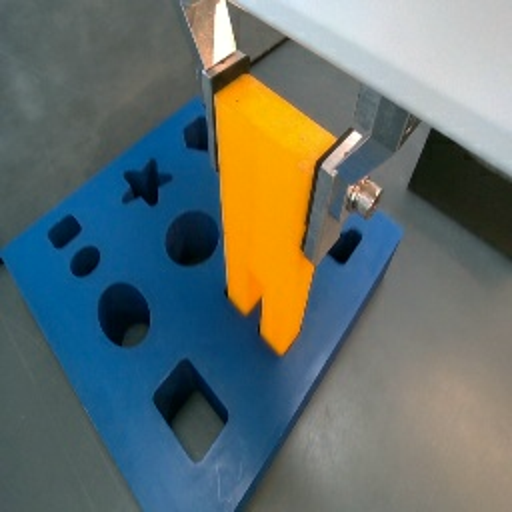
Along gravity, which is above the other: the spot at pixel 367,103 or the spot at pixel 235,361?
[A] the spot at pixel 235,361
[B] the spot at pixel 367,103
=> [B]
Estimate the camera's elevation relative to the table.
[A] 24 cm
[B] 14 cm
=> [A]
